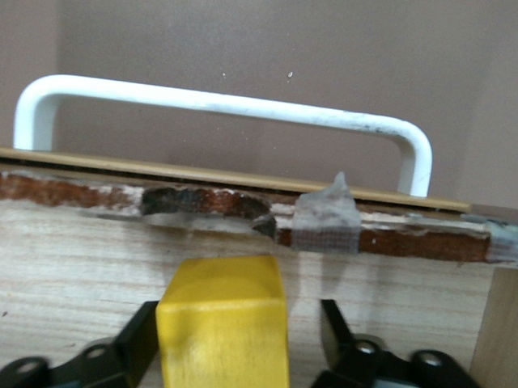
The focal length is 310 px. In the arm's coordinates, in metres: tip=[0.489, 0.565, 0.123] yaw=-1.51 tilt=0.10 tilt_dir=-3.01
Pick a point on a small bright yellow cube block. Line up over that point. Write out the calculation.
Small bright yellow cube block: pixel (224, 331)
Where the gripper would land: (240, 309)
Error right in the picture ≈ -0.003 m
Error up in the picture ≈ 0.020 m (measured parallel to the ground, though from here the point appears below the landing spot)
Picture right, in the arm's axes = (cos(yaw), sin(yaw)) = (cos(-1.51), sin(-1.51)) = (0.061, -0.998)
Picture up, in the arm's axes = (-sin(yaw), cos(yaw)) = (0.998, 0.061)
Move = error right × picture right + error up × picture up = -0.003 × (0.061, -0.998) + 0.020 × (0.998, 0.061) = (0.020, 0.004) m
Target = tip + move = (0.489, 0.565) + (0.020, 0.004) = (0.509, 0.569) m
Distance to move = √(0.020² + 0.004²) = 0.02040 m
Already lined up (within 0.02 m)? 0.02040 ≥ 0.02, so no
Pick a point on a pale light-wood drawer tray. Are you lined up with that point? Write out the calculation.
Pale light-wood drawer tray: pixel (98, 259)
Where the gripper would land: (240, 309)
Error right in the picture ≈ -0.070 m
Error up in the picture ≈ 0.029 m
Picture right, in the arm's axes = (cos(yaw), sin(yaw)) = (cos(-1.51), sin(-1.51)) = (0.061, -0.998)
Picture up, in the arm's axes = (-sin(yaw), cos(yaw)) = (0.998, 0.061)
Move = error right × picture right + error up × picture up = -0.070 × (0.061, -0.998) + 0.029 × (0.998, 0.061) = (0.025, 0.072) m
Target = tip + move = (0.489, 0.565) + (0.025, 0.072) = (0.514, 0.637) m
Distance to move = √(0.025² + 0.072²) = 0.076 m
Lined up (within 0.02 m)? 0.076 ≥ 0.02, so no
